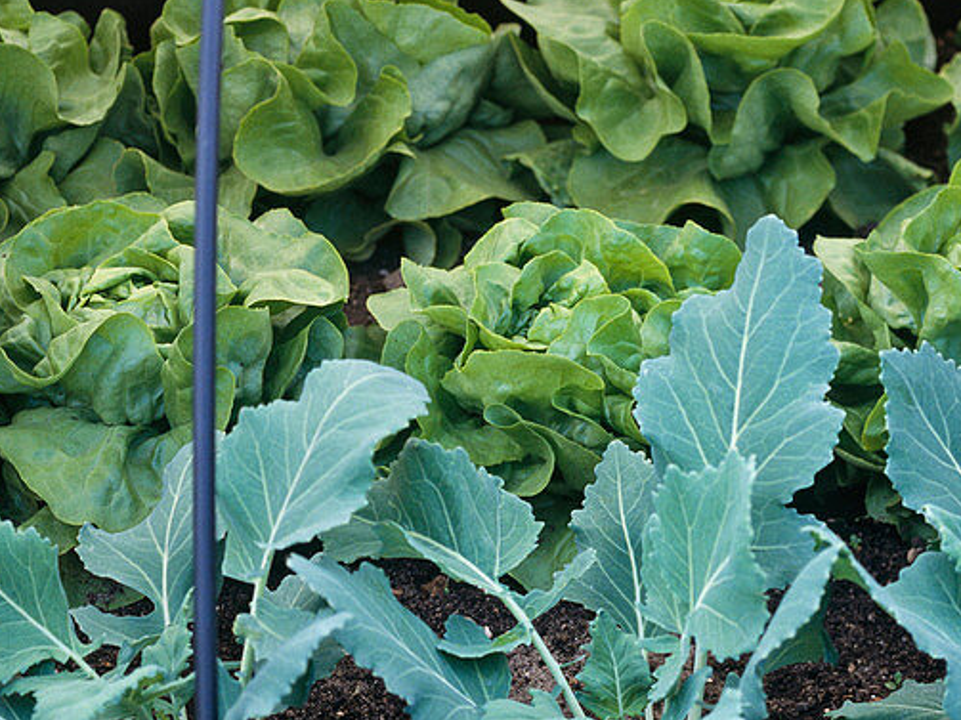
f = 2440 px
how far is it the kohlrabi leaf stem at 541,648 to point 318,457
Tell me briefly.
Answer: 0.6 ft or so.
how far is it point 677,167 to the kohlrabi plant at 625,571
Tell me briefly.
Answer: 1.6 ft or so.
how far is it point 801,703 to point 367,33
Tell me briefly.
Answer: 2.1 ft or so.
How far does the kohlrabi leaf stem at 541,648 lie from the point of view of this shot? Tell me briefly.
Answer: About 4.6 ft.
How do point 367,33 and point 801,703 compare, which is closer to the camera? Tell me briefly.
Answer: Going with point 801,703.
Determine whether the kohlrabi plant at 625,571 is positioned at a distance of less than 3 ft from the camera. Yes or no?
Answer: No
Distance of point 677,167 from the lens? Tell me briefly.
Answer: Estimated at 6.1 ft.
